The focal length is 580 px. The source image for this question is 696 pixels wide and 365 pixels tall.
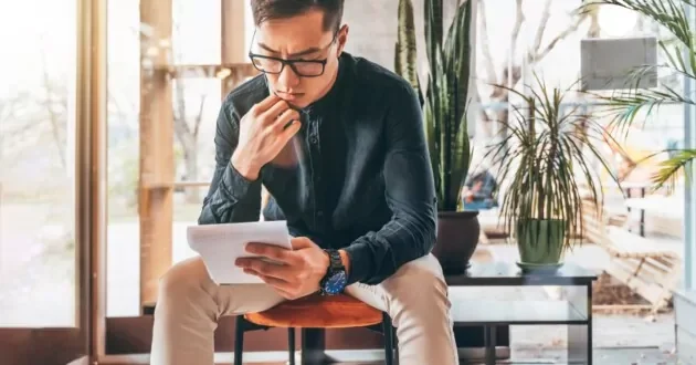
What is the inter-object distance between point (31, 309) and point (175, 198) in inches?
26.8

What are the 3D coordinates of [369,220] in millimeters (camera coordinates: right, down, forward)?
(60, 106, 1631)

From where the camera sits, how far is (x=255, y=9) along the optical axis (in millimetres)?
1687

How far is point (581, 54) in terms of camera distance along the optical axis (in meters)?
2.51

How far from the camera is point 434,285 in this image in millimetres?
1269

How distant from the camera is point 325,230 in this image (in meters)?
1.66

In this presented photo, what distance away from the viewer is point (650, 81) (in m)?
2.46

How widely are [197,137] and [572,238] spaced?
5.19ft

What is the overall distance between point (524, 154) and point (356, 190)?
80cm

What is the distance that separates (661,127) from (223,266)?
2134 millimetres

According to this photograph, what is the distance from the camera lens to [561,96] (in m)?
2.24

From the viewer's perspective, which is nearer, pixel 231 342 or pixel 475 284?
pixel 475 284

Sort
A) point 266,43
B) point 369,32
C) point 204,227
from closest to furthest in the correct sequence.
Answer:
point 204,227 < point 266,43 < point 369,32

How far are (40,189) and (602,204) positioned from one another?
2.24 meters

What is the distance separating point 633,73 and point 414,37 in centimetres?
97

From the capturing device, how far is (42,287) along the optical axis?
2271 millimetres

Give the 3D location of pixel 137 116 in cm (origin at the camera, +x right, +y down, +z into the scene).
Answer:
(-89, -28, 246)

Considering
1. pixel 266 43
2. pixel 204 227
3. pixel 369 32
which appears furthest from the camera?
pixel 369 32

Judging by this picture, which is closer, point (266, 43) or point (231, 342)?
point (266, 43)

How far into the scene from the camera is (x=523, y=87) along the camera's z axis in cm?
248

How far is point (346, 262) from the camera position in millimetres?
1370

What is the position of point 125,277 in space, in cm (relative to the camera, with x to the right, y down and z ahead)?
(-94, 40, 247)
